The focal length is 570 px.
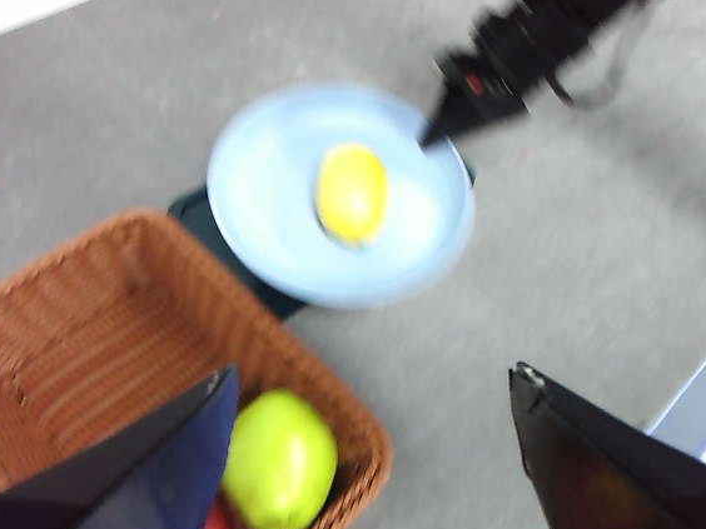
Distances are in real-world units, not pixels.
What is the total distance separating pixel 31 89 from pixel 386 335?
480 millimetres

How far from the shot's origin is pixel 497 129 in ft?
2.00

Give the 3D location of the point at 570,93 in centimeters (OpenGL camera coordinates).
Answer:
(24.8, 19.6, -64.3)

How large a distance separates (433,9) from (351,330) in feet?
1.54

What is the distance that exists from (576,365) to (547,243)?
123 millimetres

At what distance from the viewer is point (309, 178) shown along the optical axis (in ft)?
1.75

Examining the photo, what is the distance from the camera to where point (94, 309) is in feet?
1.54

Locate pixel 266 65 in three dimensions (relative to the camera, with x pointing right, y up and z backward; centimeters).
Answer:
(-10.0, 22.9, -66.3)

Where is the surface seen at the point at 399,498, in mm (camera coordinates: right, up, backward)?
(33, -166, -402)

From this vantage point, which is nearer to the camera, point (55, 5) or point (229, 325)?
point (229, 325)

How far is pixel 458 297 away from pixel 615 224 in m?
0.18

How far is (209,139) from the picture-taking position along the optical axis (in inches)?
23.42

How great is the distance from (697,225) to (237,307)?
44.1 centimetres

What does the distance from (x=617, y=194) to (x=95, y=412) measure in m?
0.51

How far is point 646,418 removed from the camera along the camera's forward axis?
43.5 centimetres

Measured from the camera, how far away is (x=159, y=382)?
44.0 cm

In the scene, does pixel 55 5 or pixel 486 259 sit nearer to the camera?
pixel 486 259

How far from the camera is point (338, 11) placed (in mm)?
721

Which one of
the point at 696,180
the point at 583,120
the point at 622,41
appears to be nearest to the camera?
the point at 696,180

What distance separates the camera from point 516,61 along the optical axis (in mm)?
421

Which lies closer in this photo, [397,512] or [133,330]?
[397,512]

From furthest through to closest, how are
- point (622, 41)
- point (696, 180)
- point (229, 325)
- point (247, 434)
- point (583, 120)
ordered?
1. point (622, 41)
2. point (583, 120)
3. point (696, 180)
4. point (229, 325)
5. point (247, 434)

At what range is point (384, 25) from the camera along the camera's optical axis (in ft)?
2.32
